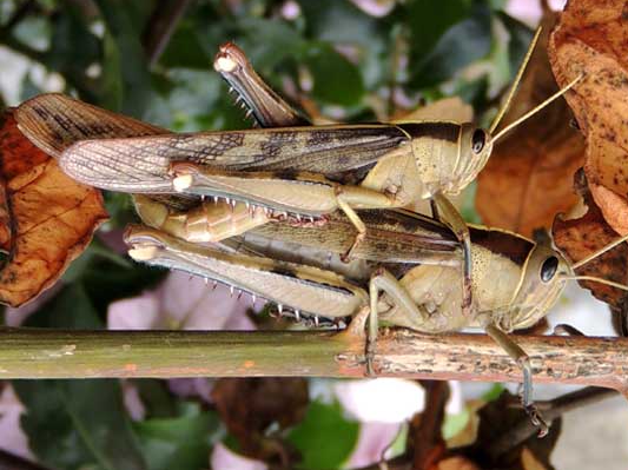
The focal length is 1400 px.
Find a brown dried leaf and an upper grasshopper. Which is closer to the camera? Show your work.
Brown dried leaf: at (533, 146), depth ~ 19.9 cm
Upper grasshopper: at (301, 167), depth ~ 17.4 cm
Comparison: 17.4 < 19.9
Answer: upper grasshopper
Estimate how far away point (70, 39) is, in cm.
24.8
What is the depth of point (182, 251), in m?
0.170
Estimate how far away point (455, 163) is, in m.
0.177
